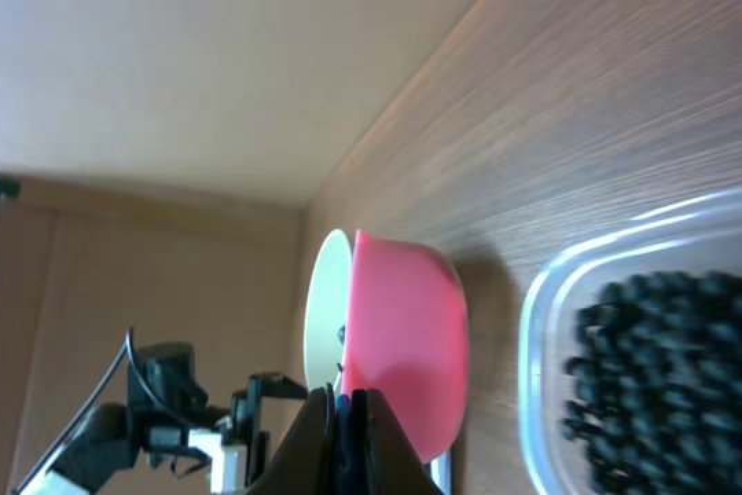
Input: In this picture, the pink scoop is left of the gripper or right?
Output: Right, I think.
